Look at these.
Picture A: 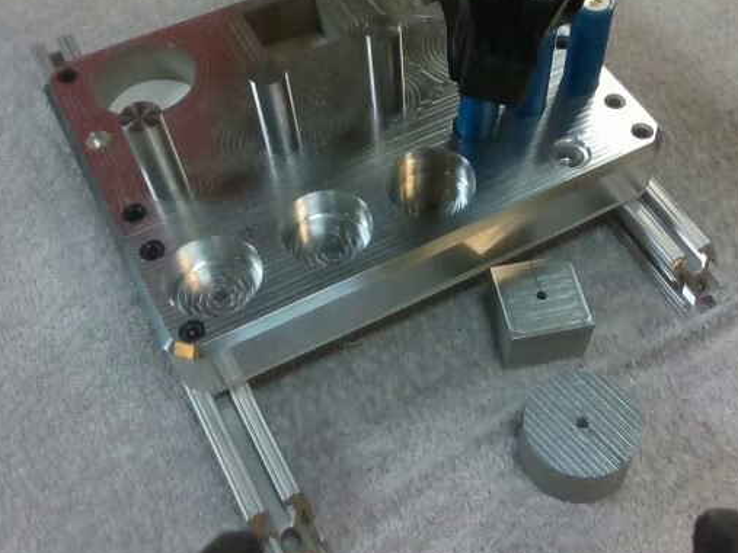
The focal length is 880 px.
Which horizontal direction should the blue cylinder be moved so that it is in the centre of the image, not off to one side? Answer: left
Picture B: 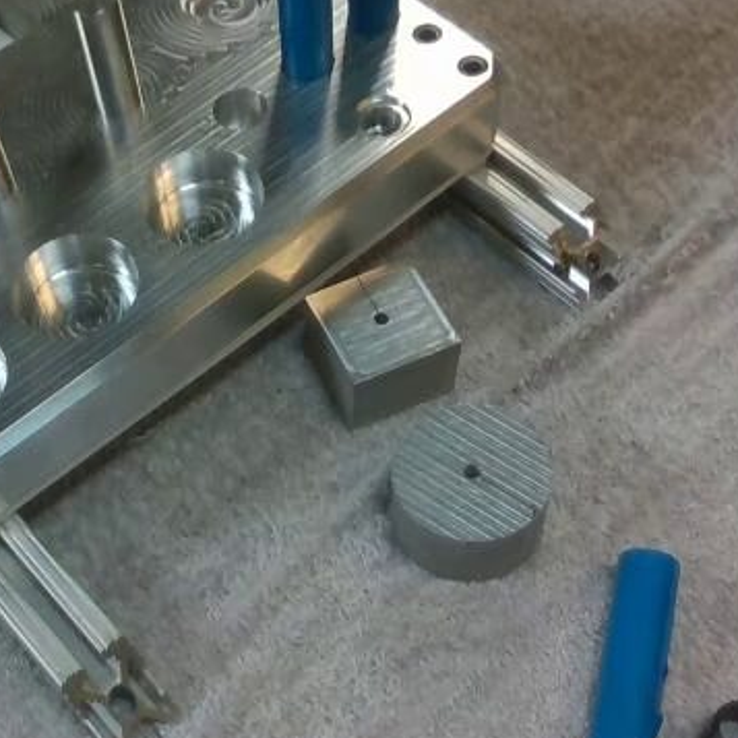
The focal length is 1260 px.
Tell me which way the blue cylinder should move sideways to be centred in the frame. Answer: left
